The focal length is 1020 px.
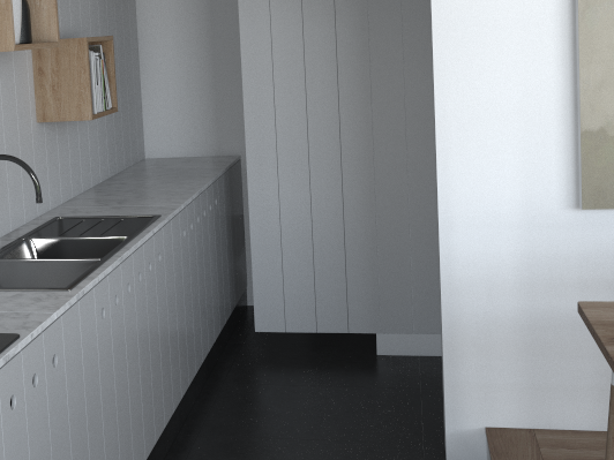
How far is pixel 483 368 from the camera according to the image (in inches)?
152

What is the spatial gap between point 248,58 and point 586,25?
1.83m

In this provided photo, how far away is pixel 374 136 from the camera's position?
493 cm

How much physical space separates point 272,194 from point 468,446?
1.64 meters

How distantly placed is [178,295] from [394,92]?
1470 millimetres

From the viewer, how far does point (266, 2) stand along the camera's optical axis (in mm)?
4849

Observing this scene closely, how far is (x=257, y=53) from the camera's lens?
4.90m

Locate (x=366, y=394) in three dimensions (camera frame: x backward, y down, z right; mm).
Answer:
(-4623, 710, 249)

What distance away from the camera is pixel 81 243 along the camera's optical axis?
12.2ft

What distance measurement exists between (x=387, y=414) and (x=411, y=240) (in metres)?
0.96

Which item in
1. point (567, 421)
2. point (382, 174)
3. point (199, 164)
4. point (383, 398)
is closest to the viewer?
point (567, 421)

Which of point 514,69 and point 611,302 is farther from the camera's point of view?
point 514,69

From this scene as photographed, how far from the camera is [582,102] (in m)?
3.58

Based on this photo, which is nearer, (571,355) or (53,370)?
(53,370)

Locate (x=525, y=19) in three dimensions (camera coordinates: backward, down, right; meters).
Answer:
(-3.60, -0.72, 0.74)

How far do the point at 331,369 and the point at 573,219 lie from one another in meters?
1.62

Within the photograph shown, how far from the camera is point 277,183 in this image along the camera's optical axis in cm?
502

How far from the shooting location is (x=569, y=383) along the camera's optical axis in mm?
3844

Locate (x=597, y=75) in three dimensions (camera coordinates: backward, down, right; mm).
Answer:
(-3563, -521, 952)

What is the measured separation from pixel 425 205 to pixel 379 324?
0.62 meters

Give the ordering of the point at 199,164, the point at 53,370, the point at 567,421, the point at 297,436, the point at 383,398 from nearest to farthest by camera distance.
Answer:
1. the point at 53,370
2. the point at 567,421
3. the point at 297,436
4. the point at 383,398
5. the point at 199,164

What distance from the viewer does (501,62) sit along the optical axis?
3.64 metres

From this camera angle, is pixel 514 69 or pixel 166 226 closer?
pixel 514 69
